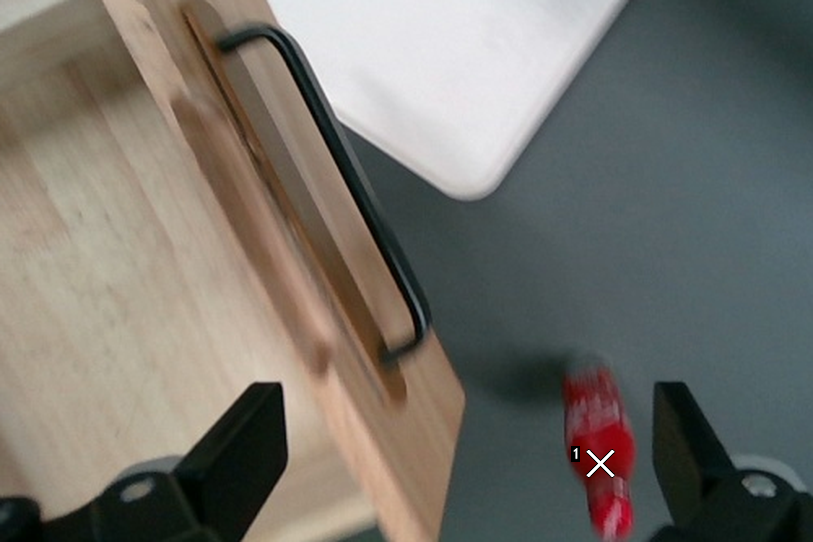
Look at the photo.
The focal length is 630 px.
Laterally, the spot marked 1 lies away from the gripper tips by 0.08 meters to the right.
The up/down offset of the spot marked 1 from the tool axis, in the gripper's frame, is 0.18 meters down.
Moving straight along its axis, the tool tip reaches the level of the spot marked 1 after 0.26 meters.
